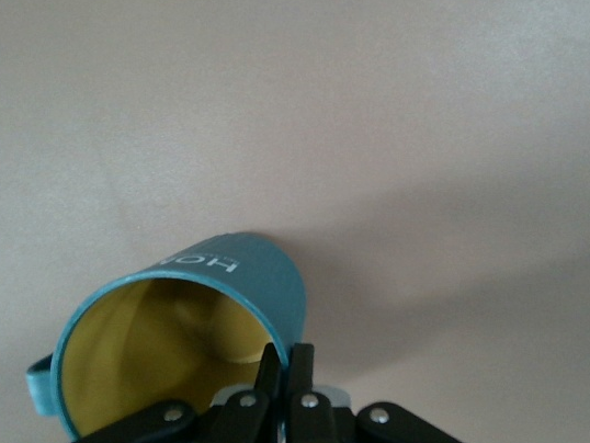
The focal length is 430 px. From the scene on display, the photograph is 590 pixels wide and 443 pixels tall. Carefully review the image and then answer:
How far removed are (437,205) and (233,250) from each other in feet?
0.373

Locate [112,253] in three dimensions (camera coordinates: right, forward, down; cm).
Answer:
(-10.4, 24.8, 1.8)

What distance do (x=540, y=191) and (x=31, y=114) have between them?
285 mm

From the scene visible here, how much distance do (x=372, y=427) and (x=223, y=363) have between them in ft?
0.468

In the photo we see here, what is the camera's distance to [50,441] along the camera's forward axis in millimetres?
262

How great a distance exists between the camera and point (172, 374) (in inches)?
8.02

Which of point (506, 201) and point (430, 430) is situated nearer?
point (430, 430)

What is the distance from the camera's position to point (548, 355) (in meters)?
0.228

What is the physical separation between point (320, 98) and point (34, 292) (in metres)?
0.199

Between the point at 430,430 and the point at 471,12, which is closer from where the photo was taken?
the point at 430,430

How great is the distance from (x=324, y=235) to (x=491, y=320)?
0.105 metres

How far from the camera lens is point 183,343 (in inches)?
8.76

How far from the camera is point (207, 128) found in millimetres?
236

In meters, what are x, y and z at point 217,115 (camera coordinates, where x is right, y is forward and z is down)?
(-0.042, 0.235, -0.058)

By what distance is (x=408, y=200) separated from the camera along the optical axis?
0.229 m

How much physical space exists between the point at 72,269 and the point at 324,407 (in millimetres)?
193

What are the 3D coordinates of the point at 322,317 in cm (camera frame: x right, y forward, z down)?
(1.6, 23.9, 5.4)

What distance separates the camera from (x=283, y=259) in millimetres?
223

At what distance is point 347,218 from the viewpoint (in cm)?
23.3

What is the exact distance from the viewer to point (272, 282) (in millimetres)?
175
